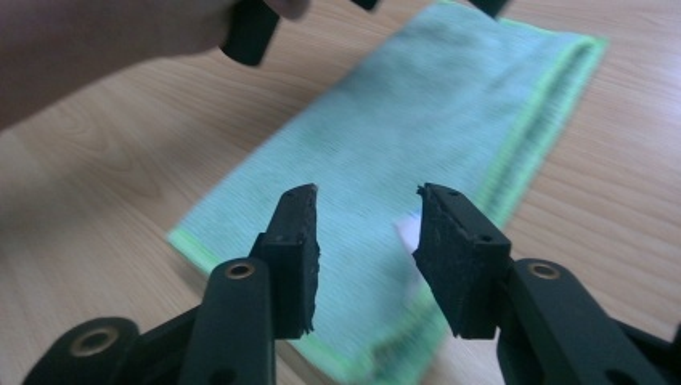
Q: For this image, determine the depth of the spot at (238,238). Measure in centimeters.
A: 16.5 centimeters
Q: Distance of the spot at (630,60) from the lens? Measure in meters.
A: 0.211 meters
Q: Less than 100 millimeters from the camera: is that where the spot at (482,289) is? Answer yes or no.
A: yes
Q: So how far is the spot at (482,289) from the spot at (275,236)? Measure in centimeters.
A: 4.5 centimeters
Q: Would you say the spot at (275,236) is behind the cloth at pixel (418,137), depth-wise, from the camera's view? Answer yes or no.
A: no
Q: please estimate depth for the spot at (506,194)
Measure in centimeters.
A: 16.3 centimeters
